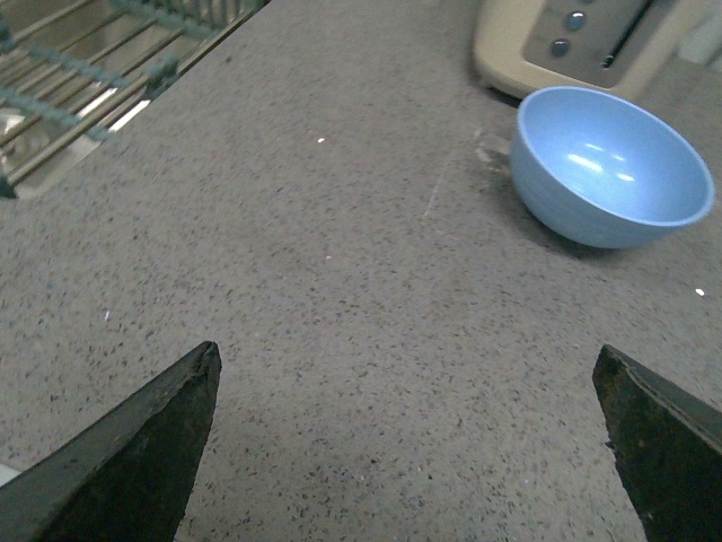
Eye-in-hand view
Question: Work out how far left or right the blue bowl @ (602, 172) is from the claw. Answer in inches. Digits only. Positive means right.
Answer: +7.1

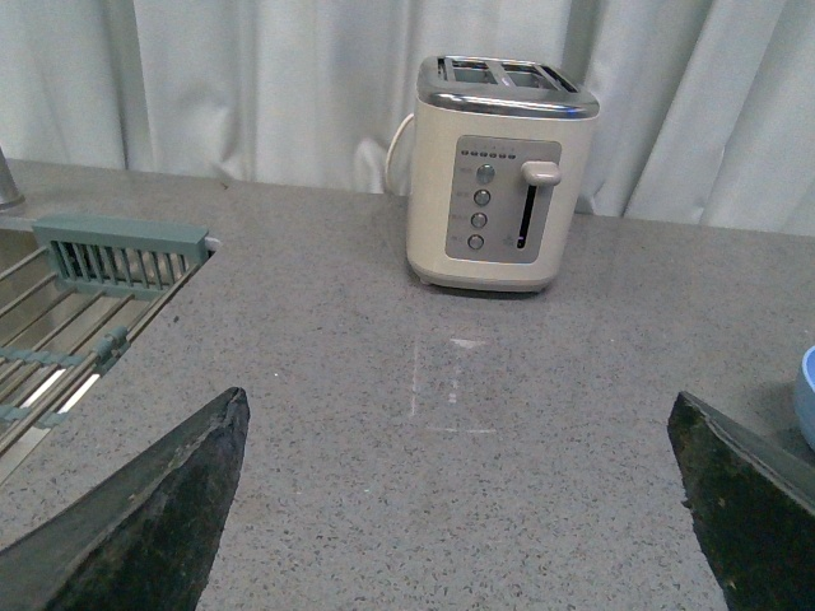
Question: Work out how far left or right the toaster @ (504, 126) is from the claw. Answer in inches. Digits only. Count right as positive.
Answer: +2.6

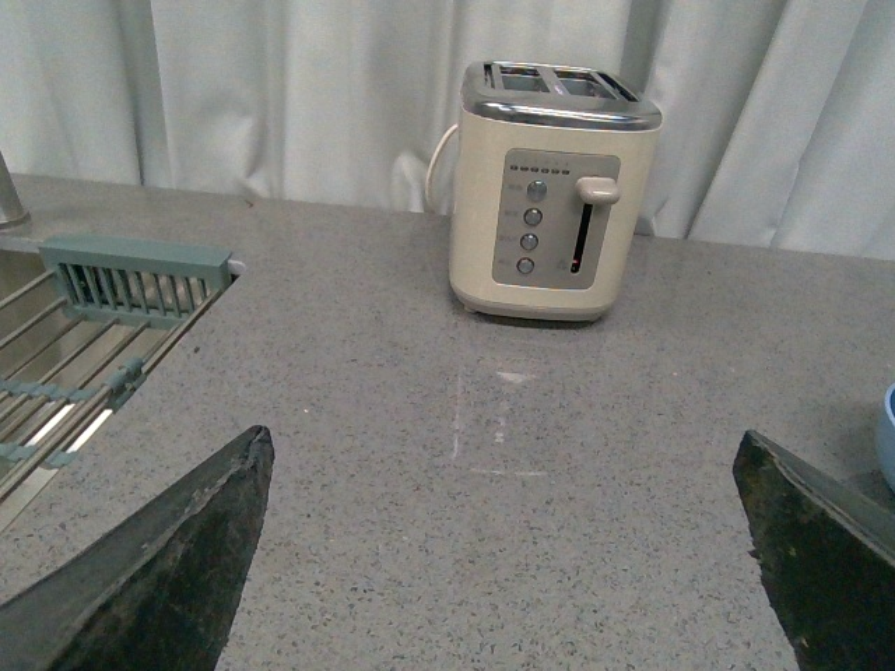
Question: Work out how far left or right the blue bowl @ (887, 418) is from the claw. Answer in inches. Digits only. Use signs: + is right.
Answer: +10.3

